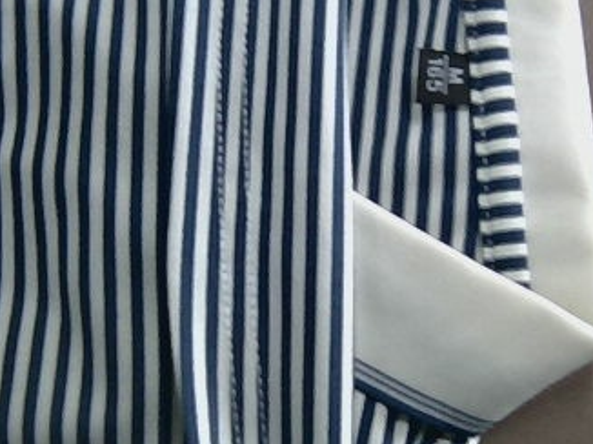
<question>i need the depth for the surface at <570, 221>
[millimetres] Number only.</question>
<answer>206</answer>
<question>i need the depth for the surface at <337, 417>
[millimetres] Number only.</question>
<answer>186</answer>
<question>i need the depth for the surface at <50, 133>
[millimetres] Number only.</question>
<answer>213</answer>
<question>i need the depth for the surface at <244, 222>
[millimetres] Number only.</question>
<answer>203</answer>
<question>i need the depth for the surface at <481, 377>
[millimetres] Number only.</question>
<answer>194</answer>
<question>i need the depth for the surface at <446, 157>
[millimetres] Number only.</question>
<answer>214</answer>
